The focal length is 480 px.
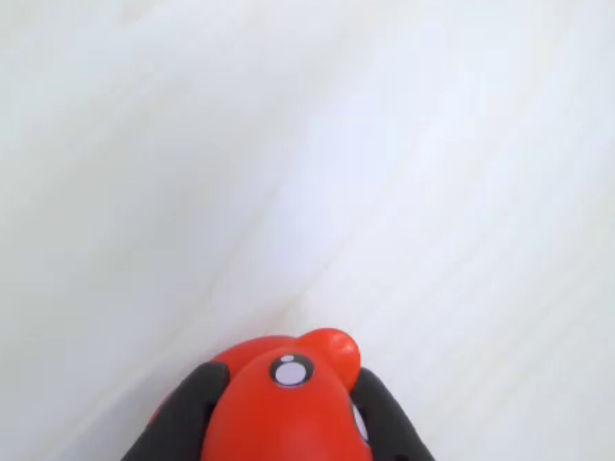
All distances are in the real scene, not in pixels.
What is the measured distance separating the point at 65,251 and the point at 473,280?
0.13 metres

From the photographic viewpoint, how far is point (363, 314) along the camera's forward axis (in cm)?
15.0

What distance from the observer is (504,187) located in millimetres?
174

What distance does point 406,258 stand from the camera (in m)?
0.16

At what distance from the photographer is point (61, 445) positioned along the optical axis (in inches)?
4.85

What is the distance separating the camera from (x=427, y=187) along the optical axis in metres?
0.17

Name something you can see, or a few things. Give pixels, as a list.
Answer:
- red duck (283, 453)

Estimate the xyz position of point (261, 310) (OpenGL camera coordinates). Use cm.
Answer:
(-1.4, -2.5, -14.6)

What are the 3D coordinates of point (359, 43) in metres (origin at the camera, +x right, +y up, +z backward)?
(0.019, 0.069, -0.183)

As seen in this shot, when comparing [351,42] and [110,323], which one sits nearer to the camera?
[110,323]

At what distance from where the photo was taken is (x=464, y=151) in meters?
0.18

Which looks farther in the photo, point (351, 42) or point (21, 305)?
point (351, 42)

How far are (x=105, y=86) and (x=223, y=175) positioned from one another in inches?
2.05

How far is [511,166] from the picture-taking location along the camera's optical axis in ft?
0.58

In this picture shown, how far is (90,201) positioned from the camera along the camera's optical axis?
0.15 meters

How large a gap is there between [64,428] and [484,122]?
16.9 centimetres

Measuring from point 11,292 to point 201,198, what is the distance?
64 mm
